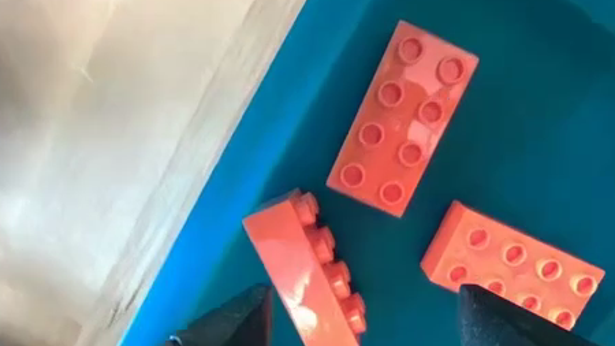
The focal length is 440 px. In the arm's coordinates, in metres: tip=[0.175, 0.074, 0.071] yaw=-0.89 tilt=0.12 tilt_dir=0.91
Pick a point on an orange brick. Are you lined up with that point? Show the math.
Orange brick: at (425, 73)
Where the gripper would land: (361, 228)
Error right in the picture ≈ 0.021 m
Error up in the picture ≈ 0.063 m
Picture right, in the arm's axes = (cos(yaw), sin(yaw)) = (cos(-0.89), sin(-0.89)) = (0.629, -0.777)
Picture up, in the arm's axes = (-sin(yaw), cos(yaw)) = (0.777, 0.629)
Move = error right * picture right + error up * picture up = 0.021 * (0.629, -0.777) + 0.063 * (0.777, 0.629) = (0.062, 0.023) m
Goal = tip + move = (0.175, 0.074) + (0.062, 0.023) = (0.237, 0.097) m
Length of the move = sqrt(0.062^2 + 0.023^2) = 0.066 m
Lined up (within 0.02 m)? 0.066 >= 0.02, so no
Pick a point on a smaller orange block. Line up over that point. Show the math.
Smaller orange block: at (294, 245)
Where the gripper would land: (361, 228)
Error right in the picture ≈ -0.026 m
Error up in the picture ≈ 0.002 m
Picture right, in the arm's axes = (cos(yaw), sin(yaw)) = (cos(-0.89), sin(-0.89)) = (0.629, -0.777)
Picture up, in the arm's axes = (-sin(yaw), cos(yaw)) = (0.777, 0.629)
Move = error right * picture right + error up * picture up = -0.026 * (0.629, -0.777) + 0.002 * (0.777, 0.629) = (-0.015, 0.021) m
Goal = tip + move = (0.175, 0.074) + (-0.015, 0.021) = (0.160, 0.095) m
Length of the move = sqrt((-0.015)^2 + 0.021^2) = 0.026 m
Lined up to begin with (within 0.02 m)? 0.026 >= 0.02, so no
